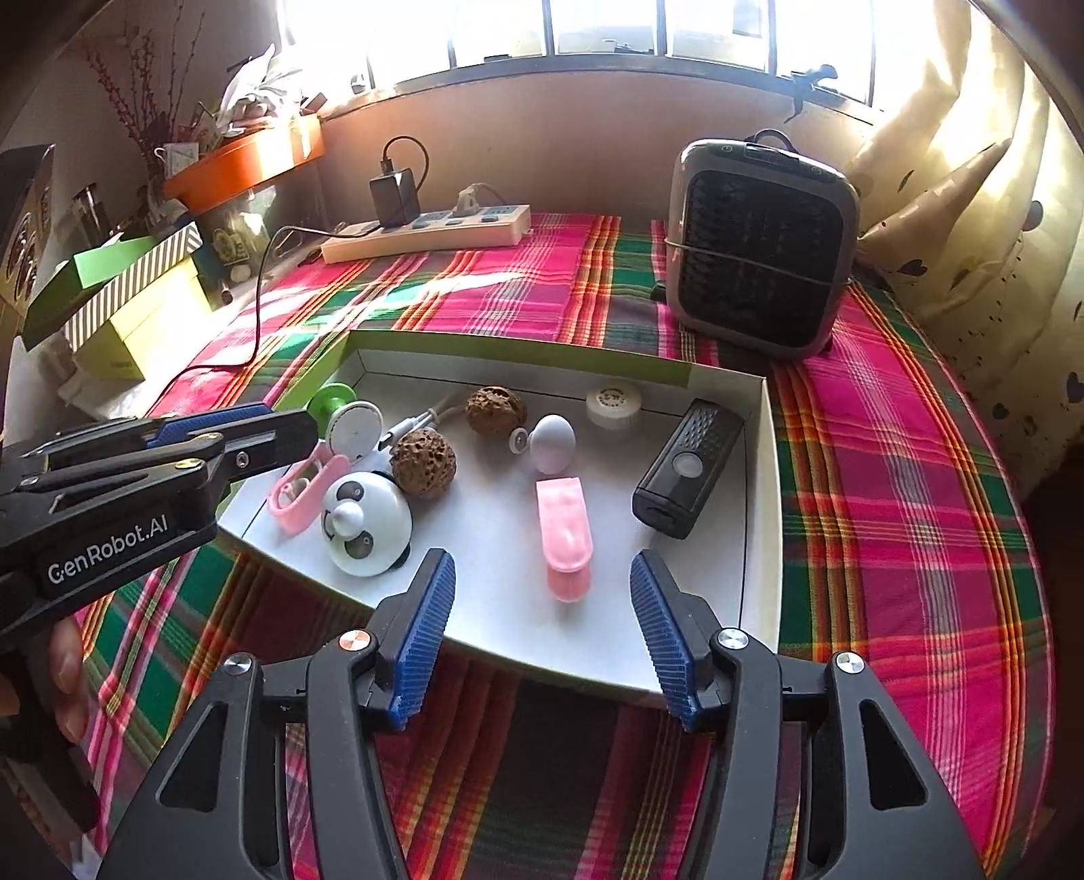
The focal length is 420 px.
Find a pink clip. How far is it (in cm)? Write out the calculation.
Pixel: (562, 512)
Opposite edges: (560, 478), (573, 601)
Size in pixels = √((573 - 560)² + (601 - 478)²) = 124 px
Physical size ≈ 4.7 cm
Distance from the camera = focal length · physical size / size in pixels = 420 · 4.7 / 124 = 15.9 cm
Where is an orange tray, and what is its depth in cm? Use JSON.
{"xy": [238, 166], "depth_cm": 33.8}
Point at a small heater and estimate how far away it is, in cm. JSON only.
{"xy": [762, 227], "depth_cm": 18.4}
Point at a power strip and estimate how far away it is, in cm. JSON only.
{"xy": [494, 227], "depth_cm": 37.6}
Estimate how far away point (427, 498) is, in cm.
18.1
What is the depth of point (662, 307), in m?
0.285
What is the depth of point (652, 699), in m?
0.108
